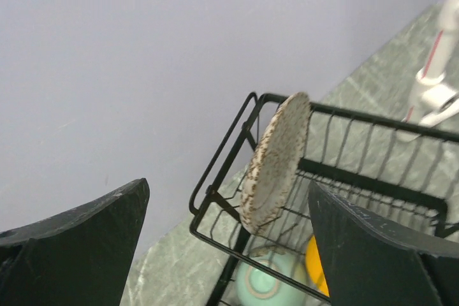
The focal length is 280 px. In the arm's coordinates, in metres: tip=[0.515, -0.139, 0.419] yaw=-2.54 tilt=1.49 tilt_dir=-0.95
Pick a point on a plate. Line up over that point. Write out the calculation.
Plate: pixel (270, 174)
Spot straight below the gripper: (292, 286)
Error right in the picture ≈ 0.004 m
Error up in the picture ≈ 0.087 m
Picture right, in the arm's axes = (cos(yaw), sin(yaw)) = (cos(-2.54), sin(-2.54)) = (-0.824, -0.566)
Picture up, in the arm's axes = (-sin(yaw), cos(yaw)) = (0.566, -0.824)
Move = error right × picture right + error up × picture up = 0.004 × (-0.824, -0.566) + 0.087 × (0.566, -0.824) = (0.046, -0.074) m
New position = tip + move = (0.515, -0.139) + (0.046, -0.074) = (0.561, -0.213) m
Distance to move = √(0.046² + (-0.074)²) = 0.087 m
Lined up before the move (within 0.02 m)? 0.087 ≥ 0.02, so no
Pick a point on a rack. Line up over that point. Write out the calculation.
Rack: pixel (407, 192)
Spot straight below the gripper: (292, 286)
Error right in the picture ≈ 0.199 m
Error up in the picture ≈ 0.131 m
Picture right, in the arm's axes = (cos(yaw), sin(yaw)) = (cos(-2.54), sin(-2.54)) = (-0.824, -0.566)
Picture up, in the arm's axes = (-sin(yaw), cos(yaw)) = (0.566, -0.824)
Move = error right × picture right + error up × picture up = 0.199 × (-0.824, -0.566) + 0.131 × (0.566, -0.824) = (-0.090, -0.221) m
New position = tip + move = (0.515, -0.139) + (-0.090, -0.221) = (0.425, -0.360) m
Distance to move = √((-0.090)² + (-0.221)²) = 0.239 m
Lined up before the move (within 0.02 m)? 0.239 ≥ 0.02, so no
